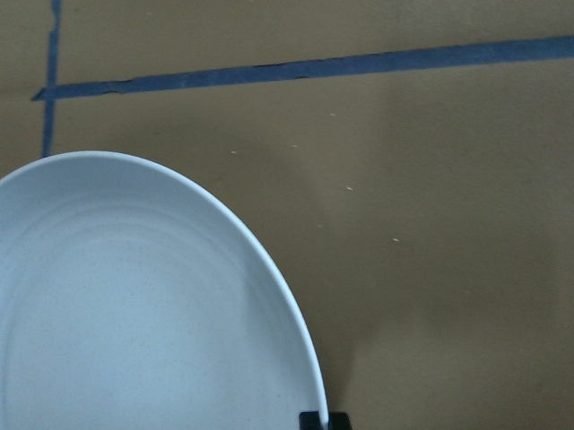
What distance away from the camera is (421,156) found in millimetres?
213

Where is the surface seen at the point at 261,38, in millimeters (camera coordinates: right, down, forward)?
(-16, -104, 247)

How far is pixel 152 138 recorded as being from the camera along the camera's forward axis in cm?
26.9

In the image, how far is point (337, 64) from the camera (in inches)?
9.07

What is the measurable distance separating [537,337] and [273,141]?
0.166 m

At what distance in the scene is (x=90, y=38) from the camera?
0.296 m

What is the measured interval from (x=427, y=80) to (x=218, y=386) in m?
0.186

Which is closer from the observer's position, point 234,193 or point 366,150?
point 366,150

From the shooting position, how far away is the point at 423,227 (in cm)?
21.0

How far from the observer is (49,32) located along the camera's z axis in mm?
311

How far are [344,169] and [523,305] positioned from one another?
0.108 metres

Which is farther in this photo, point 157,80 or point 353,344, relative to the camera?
point 157,80

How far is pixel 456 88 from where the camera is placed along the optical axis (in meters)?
0.210

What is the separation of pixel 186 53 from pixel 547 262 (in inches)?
9.26

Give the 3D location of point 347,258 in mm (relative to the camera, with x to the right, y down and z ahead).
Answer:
(32, 24, 221)

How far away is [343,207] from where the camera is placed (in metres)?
0.224

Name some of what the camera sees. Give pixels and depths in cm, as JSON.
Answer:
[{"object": "light blue plate", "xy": [134, 314], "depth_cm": 21.5}]

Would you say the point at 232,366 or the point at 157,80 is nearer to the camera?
the point at 232,366
